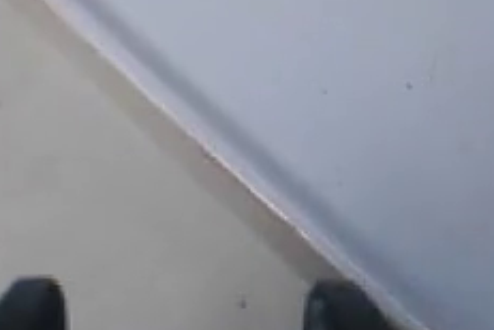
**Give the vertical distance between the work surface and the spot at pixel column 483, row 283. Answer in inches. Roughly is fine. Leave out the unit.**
0

